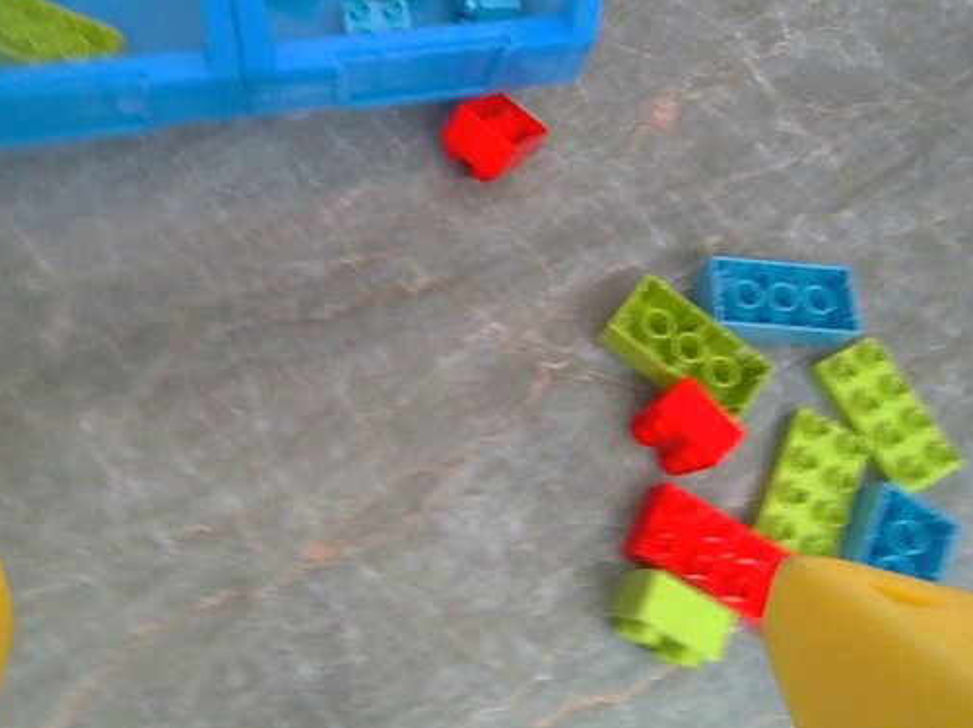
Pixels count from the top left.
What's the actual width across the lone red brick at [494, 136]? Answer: ~3.9 cm
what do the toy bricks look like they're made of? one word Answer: plastic
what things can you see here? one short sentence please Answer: there are red, lime green and blue toy bricks, a blue divided container and yellow gripper fingers.
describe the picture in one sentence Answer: a yellow-fingered gripper is over a grey marbled surface with colourful toy bricks scattered on the right and a blue container with more pieces at the top left.
